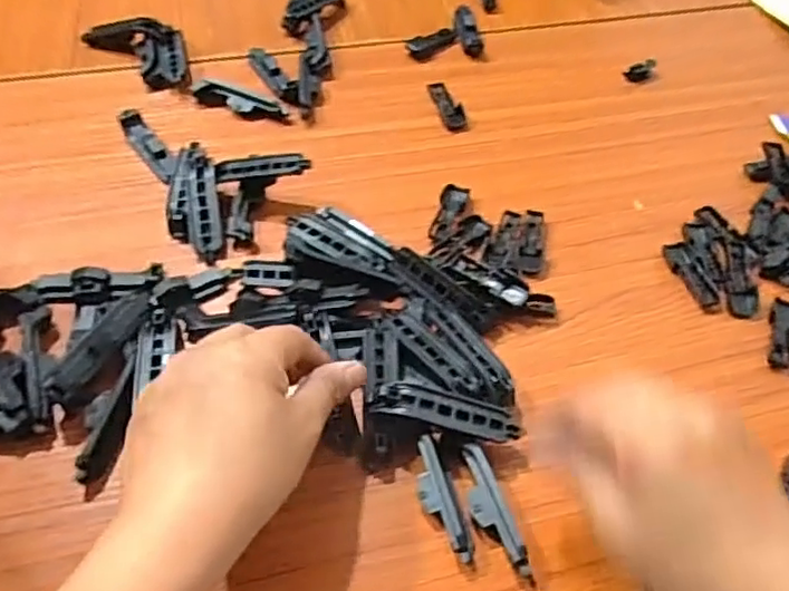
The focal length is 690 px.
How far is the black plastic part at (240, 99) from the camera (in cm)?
51.1
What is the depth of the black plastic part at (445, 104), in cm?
52.7
